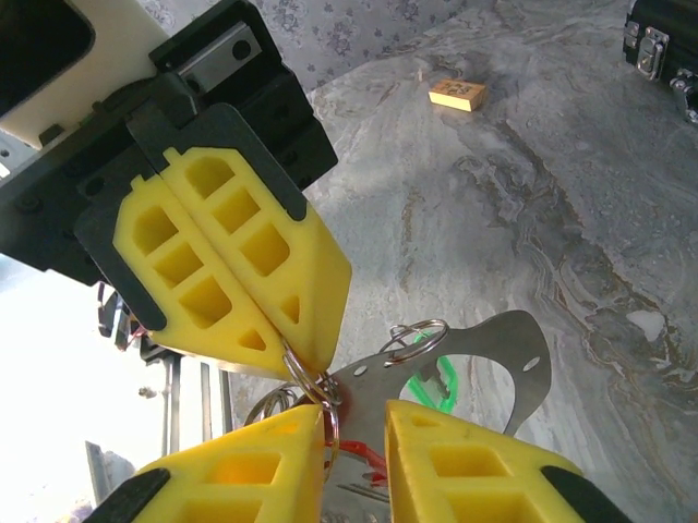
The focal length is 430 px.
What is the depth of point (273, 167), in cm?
10.7
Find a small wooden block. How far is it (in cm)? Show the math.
Pixel: (461, 95)
Endpoints: (432, 89), (484, 99)
Apparent span = √((484 − 432)² + (99 − 89)²) = 53 px
Actual span ≈ 6.1 cm
Distance = focal length × actual span ÷ apparent span = 430 × 6.1 ÷ 53 = 49.5 cm
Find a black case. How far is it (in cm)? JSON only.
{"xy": [660, 38], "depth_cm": 34.6}
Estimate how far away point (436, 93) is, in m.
0.485
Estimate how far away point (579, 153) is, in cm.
37.0
